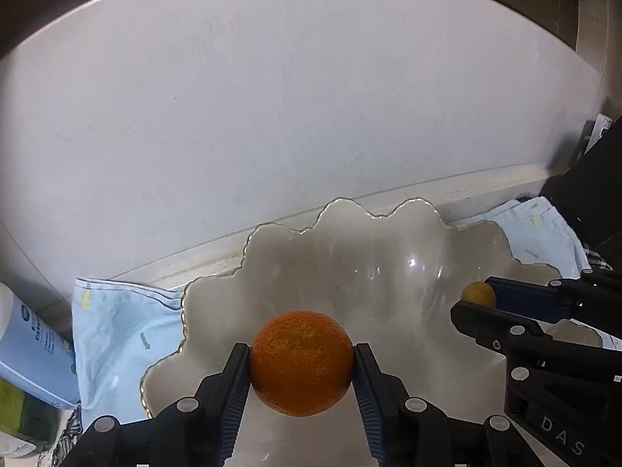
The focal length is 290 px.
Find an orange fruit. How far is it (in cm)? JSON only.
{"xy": [300, 355], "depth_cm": 10.2}
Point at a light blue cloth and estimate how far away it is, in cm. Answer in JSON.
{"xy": [127, 327], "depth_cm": 19.9}
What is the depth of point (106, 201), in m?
0.150
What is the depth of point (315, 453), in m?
0.158
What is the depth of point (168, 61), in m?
0.107
